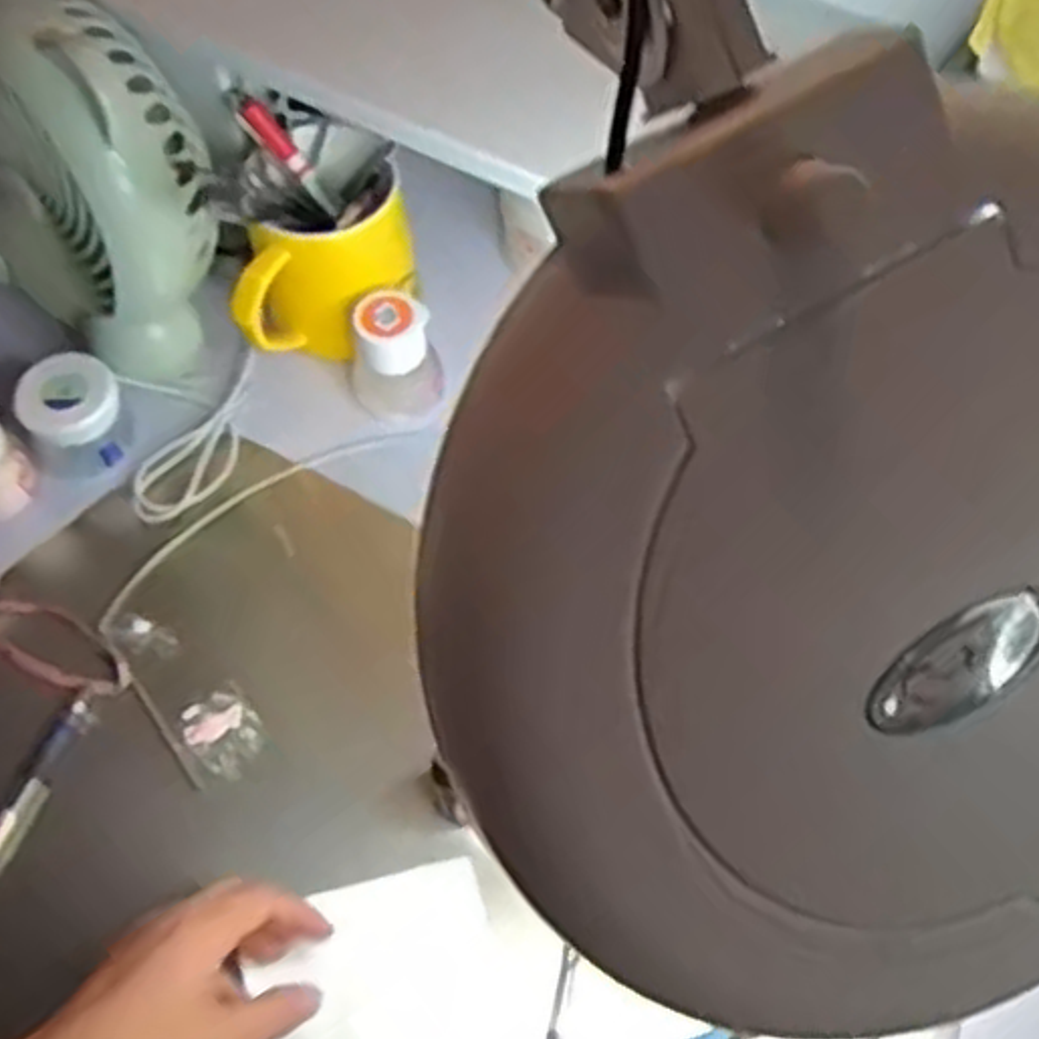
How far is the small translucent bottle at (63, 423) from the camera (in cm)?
70.4
